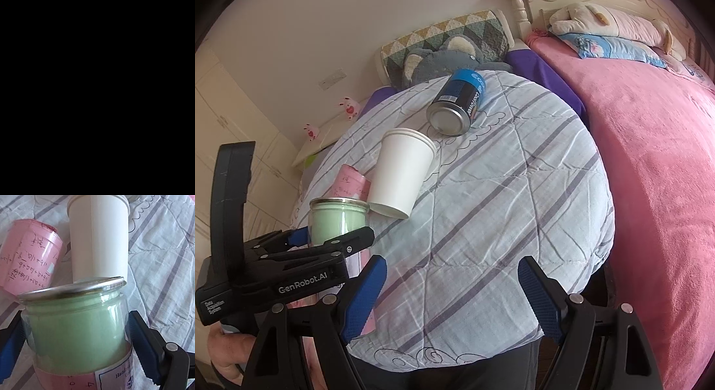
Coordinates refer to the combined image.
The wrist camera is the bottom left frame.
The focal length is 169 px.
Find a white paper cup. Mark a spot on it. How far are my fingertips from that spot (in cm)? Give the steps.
Where the fingertips would meet: pixel (76, 313), depth ≈ 13.1 cm
White paper cup: pixel (97, 237), depth ≈ 15.0 cm
Forward = object depth - fingertip depth = 15.0 - 13.1 = 1.9 cm
Right of the fingertips ≈ 1.9 cm
Down from the fingertips ≈ -6.4 cm
Total distance = sqrt(forward^2 + right^2 + down^2) = sqrt(1.9^2 + 1.9^2 + (-6.4)^2) = 6.9 cm
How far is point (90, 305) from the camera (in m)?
0.08
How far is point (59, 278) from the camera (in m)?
0.19
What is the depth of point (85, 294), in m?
0.08
